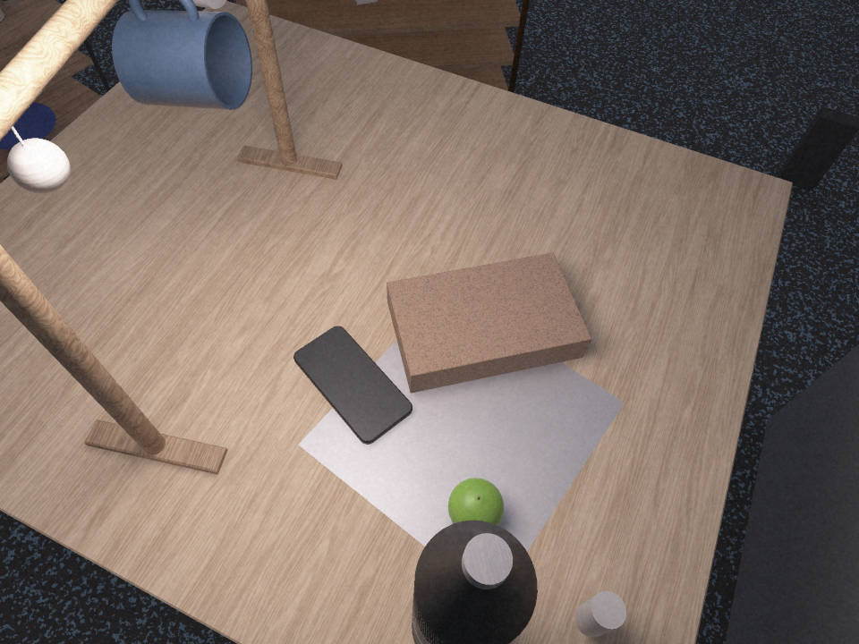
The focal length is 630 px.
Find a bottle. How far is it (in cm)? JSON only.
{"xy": [472, 587], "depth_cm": 39.4}
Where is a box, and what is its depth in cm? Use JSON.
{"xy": [485, 321], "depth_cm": 78.9}
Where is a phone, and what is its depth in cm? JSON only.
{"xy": [352, 385], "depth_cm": 78.0}
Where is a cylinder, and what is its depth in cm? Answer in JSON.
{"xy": [600, 614], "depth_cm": 59.3}
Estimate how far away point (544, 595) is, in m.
0.67
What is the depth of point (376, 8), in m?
1.91
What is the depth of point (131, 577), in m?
0.66
